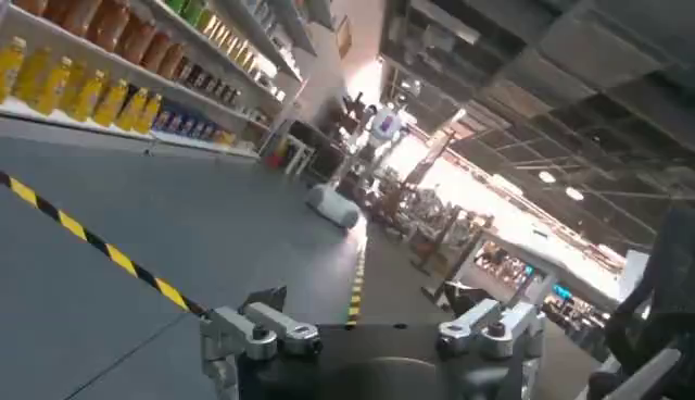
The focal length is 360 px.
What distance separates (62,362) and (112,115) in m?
1.391

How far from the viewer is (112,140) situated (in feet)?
5.904

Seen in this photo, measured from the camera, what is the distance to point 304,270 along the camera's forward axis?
6.454 feet

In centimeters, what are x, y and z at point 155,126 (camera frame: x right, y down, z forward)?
(-115.5, -47.3, 210.3)

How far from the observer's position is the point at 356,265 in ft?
9.045

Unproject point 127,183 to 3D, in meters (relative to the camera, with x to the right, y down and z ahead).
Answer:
(-1.008, -0.107, 1.603)

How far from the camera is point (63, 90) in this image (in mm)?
1452

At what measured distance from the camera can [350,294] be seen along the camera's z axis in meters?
2.053

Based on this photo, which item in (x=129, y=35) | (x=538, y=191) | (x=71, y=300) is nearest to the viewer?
(x=71, y=300)

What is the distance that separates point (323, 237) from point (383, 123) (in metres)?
1.414

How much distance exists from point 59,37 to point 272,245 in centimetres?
127.9

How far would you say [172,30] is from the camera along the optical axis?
6.645 feet

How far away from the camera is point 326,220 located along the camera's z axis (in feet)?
12.410

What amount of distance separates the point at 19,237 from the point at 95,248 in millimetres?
175

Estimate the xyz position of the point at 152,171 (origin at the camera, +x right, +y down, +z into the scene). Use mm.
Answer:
(-1083, -195, 1942)

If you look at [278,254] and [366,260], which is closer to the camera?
[278,254]

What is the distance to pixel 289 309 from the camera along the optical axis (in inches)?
56.23

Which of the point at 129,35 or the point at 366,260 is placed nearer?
the point at 129,35

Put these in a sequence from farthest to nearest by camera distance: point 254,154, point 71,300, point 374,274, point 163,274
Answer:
point 254,154 → point 374,274 → point 163,274 → point 71,300

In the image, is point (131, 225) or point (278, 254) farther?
point (278, 254)

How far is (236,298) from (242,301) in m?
0.027

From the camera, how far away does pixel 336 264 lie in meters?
2.445

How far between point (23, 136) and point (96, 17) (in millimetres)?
549
